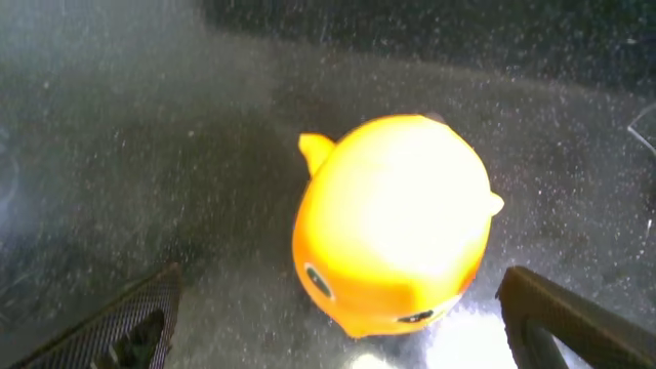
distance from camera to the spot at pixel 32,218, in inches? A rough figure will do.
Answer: 10 inches.
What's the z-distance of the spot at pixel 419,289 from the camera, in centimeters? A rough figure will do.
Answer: 8 centimeters.
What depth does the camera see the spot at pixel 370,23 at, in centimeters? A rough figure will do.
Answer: 24 centimeters.
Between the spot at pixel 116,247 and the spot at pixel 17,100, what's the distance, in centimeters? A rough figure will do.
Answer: 16 centimeters.
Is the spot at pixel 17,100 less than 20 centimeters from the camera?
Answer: No.
